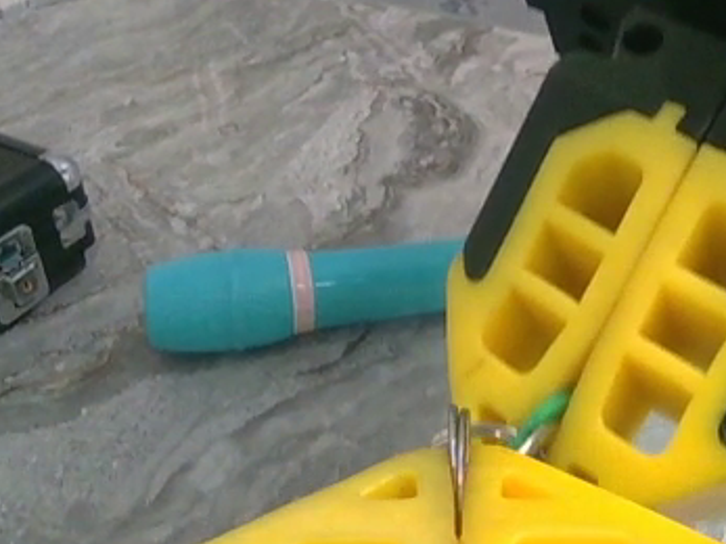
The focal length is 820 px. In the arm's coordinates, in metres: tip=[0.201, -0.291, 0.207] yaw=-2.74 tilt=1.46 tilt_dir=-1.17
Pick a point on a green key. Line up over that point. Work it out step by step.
Green key: at (540, 413)
Going straight down, the gripper lands: below the image
Offset right in the image ≈ 0.012 m
Offset up in the image ≈ 0.019 m
Image right, in the arm's axes = (cos(yaw), sin(yaw)) = (cos(-2.74), sin(-2.74)) = (-0.920, -0.391)
Image up, in the arm's axes = (-sin(yaw), cos(yaw)) = (0.391, -0.920)
Move = offset right * image right + offset up * image up = 0.012 * (-0.920, -0.391) + 0.019 * (0.391, -0.920) = (-0.004, -0.022) m
Goal = tip + move = (0.201, -0.291) + (-0.004, -0.022) = (0.197, -0.313) m
Length of the move = sqrt((-0.004)^2 + (-0.022)^2) = 0.022 m
Lined up before the move (within 0.02 m)? 0.022 >= 0.02, so no
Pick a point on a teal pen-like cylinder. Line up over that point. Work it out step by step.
Teal pen-like cylinder: at (296, 296)
Going straight down, the gripper lands: below the image
Offset right in the image ≈ -0.063 m
Offset up in the image ≈ 0.214 m
Image right, in the arm's axes = (cos(yaw), sin(yaw)) = (cos(-2.74), sin(-2.74)) = (-0.920, -0.391)
Image up, in the arm's axes = (-sin(yaw), cos(yaw)) = (0.391, -0.920)
Move = offset right * image right + offset up * image up = -0.063 * (-0.920, -0.391) + 0.214 * (0.391, -0.920) = (0.142, -0.172) m
Goal = tip + move = (0.201, -0.291) + (0.142, -0.172) = (0.343, -0.463) m
Length of the move = sqrt(0.142^2 + (-0.172)^2) = 0.223 m
Lined up before the move (within 0.02 m)? 0.223 >= 0.02, so no
